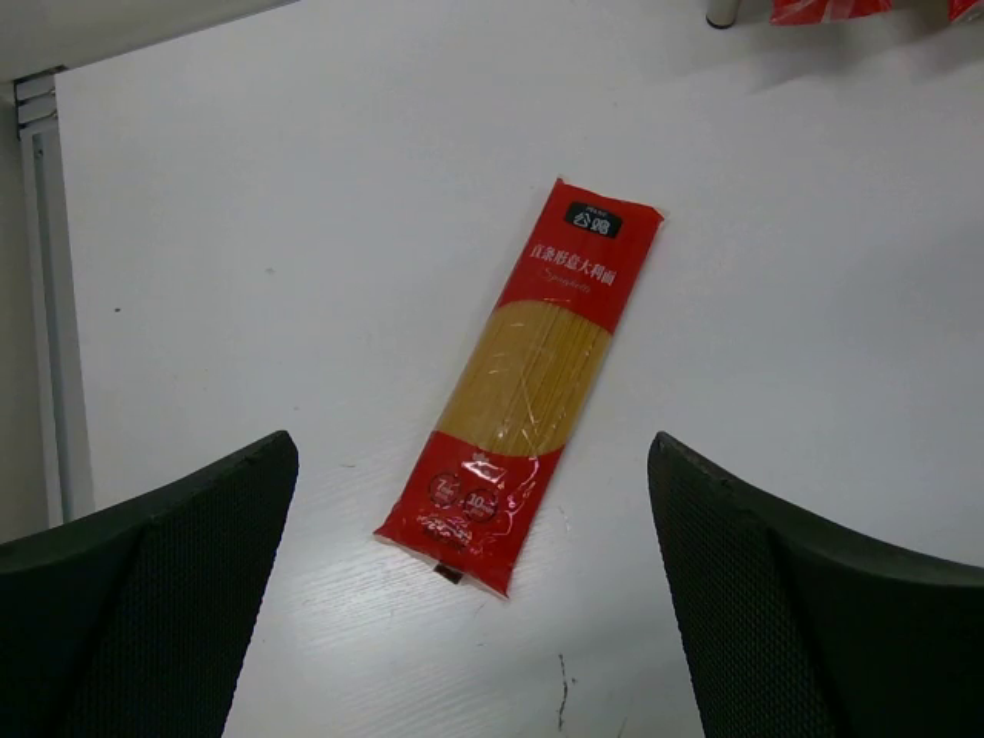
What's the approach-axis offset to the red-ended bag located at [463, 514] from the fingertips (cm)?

8.5 centimeters.

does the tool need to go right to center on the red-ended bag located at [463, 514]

Nope.

